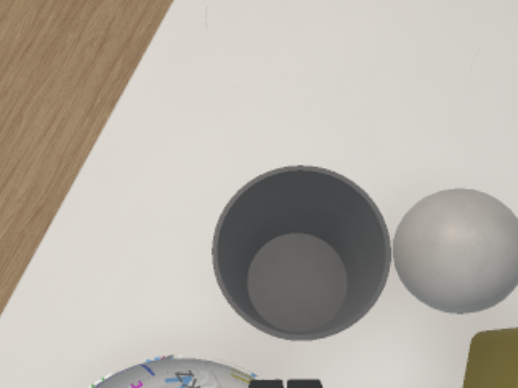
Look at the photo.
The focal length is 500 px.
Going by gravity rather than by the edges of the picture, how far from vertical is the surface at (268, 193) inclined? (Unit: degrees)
1
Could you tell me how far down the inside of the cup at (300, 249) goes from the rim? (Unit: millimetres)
98
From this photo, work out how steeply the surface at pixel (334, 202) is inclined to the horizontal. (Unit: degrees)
88
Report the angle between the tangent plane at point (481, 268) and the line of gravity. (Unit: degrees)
64
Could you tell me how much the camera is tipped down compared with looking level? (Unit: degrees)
72
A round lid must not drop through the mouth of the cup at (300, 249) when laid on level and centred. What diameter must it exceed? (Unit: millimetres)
70
